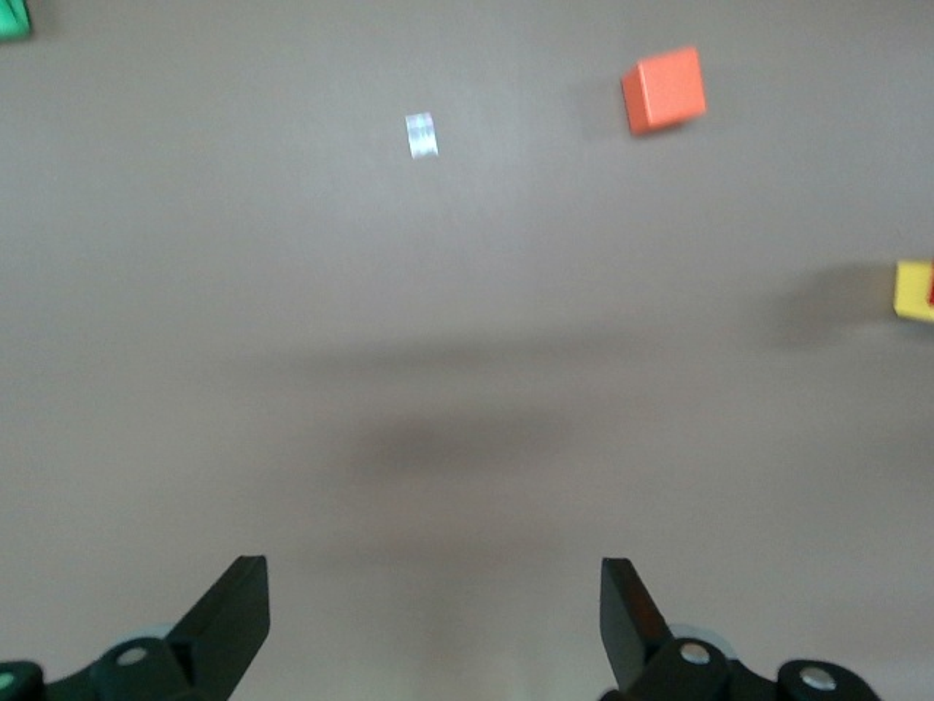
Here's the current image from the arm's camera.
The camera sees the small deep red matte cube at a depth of 0.460 meters.
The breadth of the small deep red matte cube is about 0.061 meters.
